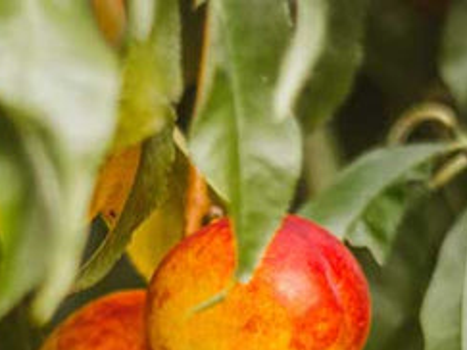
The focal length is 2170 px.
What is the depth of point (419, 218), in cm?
68.6
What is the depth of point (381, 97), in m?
0.814
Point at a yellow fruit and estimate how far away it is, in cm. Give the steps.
Location: (258, 320)
Edge pixels: (148, 333), (369, 306)
Size in pixels = √((369 - 148)² + (333 - 306)²) = 223 px
Real size ≈ 5.8 cm
Depth = focal length × real size / size in pixels = 2170 × 5.8 / 223 = 56.4 cm
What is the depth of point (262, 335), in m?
0.563
